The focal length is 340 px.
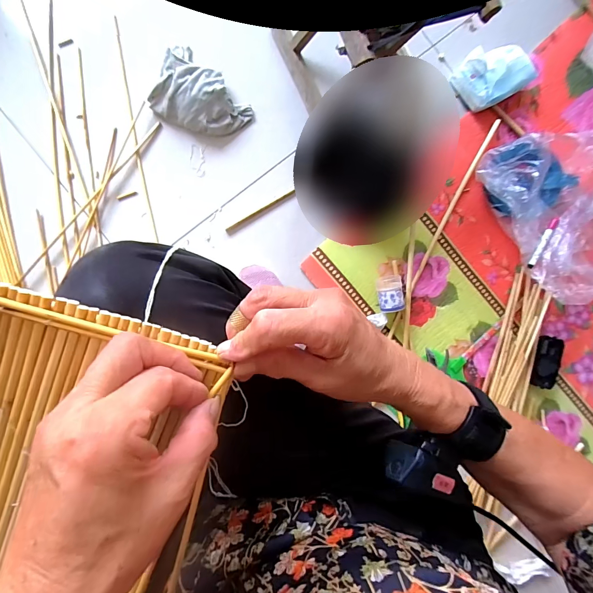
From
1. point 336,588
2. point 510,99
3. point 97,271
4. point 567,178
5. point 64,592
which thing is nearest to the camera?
point 64,592

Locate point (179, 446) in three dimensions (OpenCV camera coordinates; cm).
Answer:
(-6.3, 8.1, 18.3)

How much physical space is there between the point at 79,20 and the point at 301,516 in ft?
3.073

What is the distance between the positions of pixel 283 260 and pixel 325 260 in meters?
0.089

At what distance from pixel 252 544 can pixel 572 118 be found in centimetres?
97.6

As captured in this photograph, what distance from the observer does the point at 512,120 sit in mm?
729

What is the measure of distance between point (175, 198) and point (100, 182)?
0.497 feet

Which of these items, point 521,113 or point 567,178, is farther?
point 521,113

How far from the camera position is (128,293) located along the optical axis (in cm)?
23.1

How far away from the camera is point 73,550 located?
141mm

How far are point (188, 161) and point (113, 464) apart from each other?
66.4cm

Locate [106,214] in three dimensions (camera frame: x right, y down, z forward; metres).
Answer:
(-0.383, -0.165, 0.682)

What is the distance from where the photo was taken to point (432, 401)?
24.5 centimetres

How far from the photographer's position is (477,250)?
74.8cm

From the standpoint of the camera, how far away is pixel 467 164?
714 mm

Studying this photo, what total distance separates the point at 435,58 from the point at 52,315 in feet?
2.825

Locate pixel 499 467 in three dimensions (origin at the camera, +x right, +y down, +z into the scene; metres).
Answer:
(0.158, 0.133, 0.263)

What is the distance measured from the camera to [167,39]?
68.0 cm

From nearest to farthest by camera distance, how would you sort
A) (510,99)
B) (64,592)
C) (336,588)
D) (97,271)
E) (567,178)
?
(64,592), (336,588), (97,271), (567,178), (510,99)

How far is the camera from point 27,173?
667 mm

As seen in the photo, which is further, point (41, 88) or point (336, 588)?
point (41, 88)

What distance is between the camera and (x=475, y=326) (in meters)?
0.750
